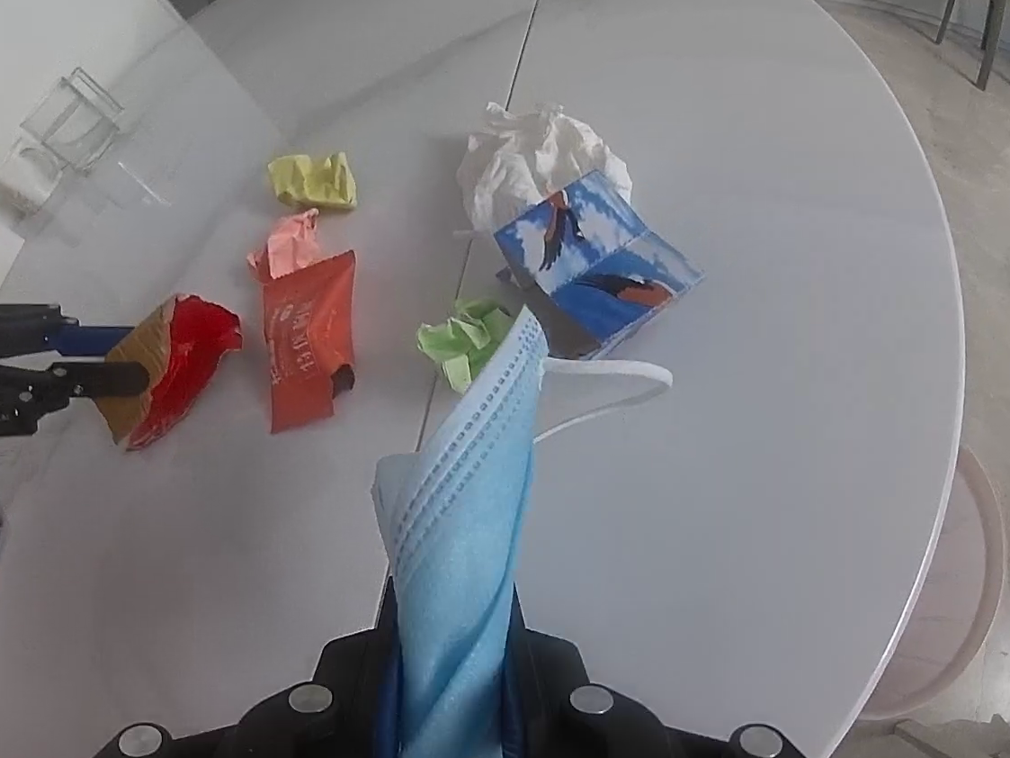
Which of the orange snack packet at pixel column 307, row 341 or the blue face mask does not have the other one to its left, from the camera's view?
the orange snack packet
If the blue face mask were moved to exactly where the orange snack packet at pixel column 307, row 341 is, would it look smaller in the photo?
yes
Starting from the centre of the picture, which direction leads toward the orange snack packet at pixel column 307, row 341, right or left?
left
